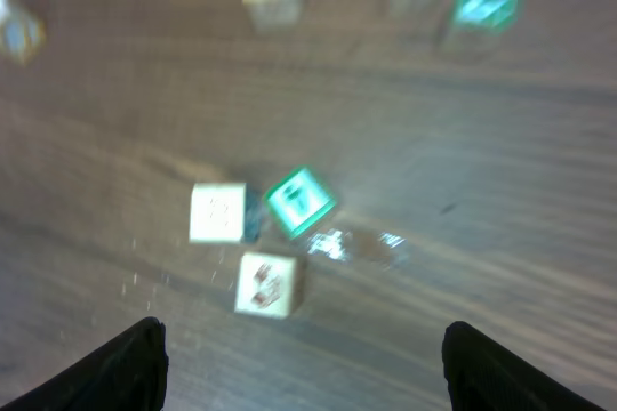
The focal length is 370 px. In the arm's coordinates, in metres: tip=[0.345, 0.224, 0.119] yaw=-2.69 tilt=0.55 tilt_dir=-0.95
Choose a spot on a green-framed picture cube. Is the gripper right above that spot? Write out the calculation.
Green-framed picture cube: at (299, 200)
Spot straight below the gripper: (336, 286)
Gap right in the picture ≈ -0.018 m
Gap up in the picture ≈ 0.048 m
Picture right, in the arm's axes = (cos(yaw), sin(yaw)) = (cos(-2.69), sin(-2.69)) = (-0.900, -0.436)
Picture up, in the arm's axes = (-sin(yaw), cos(yaw)) = (0.436, -0.900)
Move = gap right * picture right + gap up * picture up = -0.018 * (-0.900, -0.436) + 0.048 * (0.436, -0.900) = (0.037, -0.035) m
New position = tip + move = (0.345, 0.224) + (0.037, -0.035) = (0.382, 0.189) m
Distance to move = sqrt(0.037^2 + (-0.035)^2) = 0.051 m
Lined up (within 0.02 m)? 0.051 >= 0.02, so no
